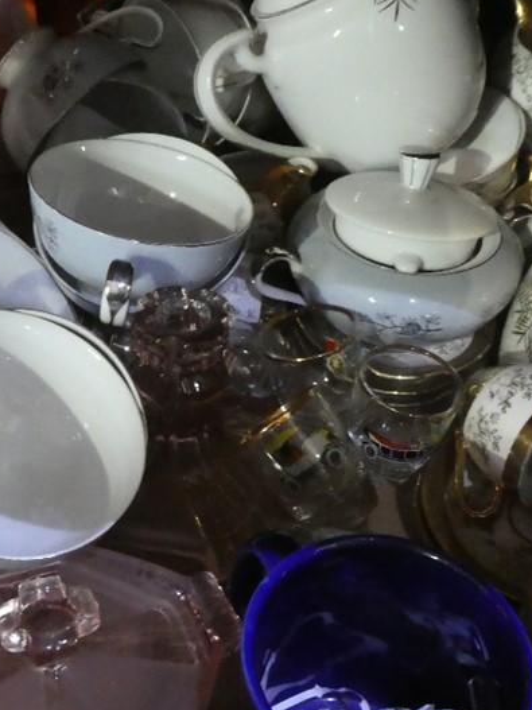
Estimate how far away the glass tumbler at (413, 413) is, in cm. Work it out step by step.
Endpoints: (400, 345), (400, 482)
True span ≈ 9.5 cm
Span in the image = 482 − 345 = 137 px
Focal length ≈ 920 px
Distance from the camera = focal length × true span / span in the image = 920 × 9.5 / 137 = 63.8 cm
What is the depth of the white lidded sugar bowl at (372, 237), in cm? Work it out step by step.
Endpoints: (255, 277), (522, 277)
True span ≈ 19.1 cm
Span in the image = 522 − 255 = 267 px
Distance from the camera = focal length × true span / span in the image = 920 × 19.1 / 267 = 65.8 cm
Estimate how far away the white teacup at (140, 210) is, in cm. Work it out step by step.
Endpoints: (30, 210), (254, 210)
True span ≈ 17.6 cm
Span in the image = 254 − 30 = 224 px
Distance from the camera = focal length × true span / span in the image = 920 × 17.6 / 224 = 72.3 cm
